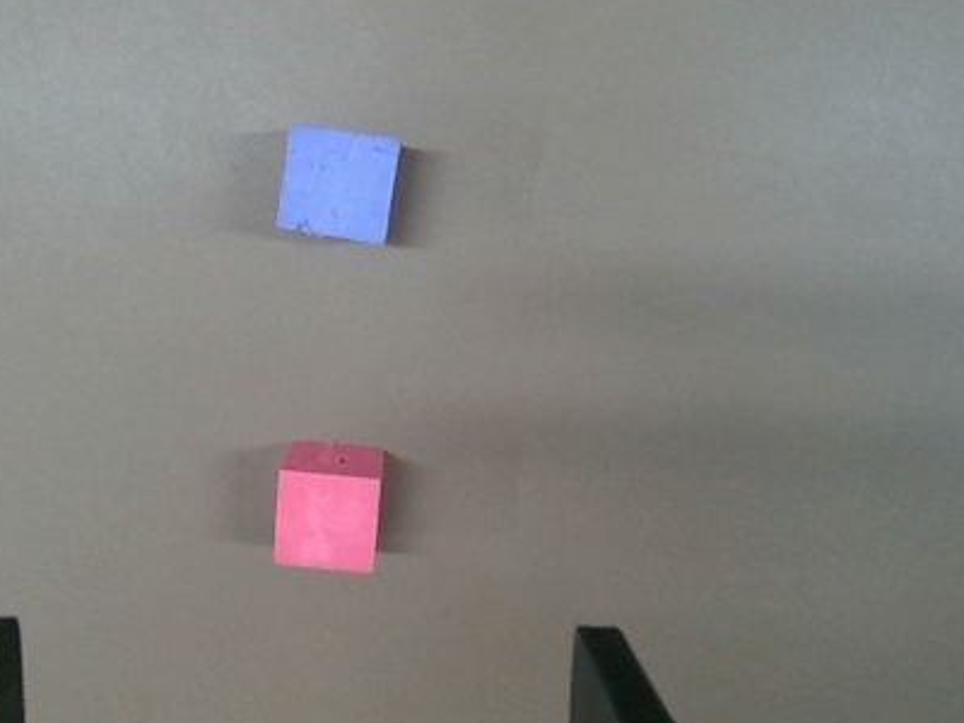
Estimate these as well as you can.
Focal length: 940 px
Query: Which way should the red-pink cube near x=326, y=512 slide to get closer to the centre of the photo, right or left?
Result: right
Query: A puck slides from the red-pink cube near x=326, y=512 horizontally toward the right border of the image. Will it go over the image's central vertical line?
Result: yes
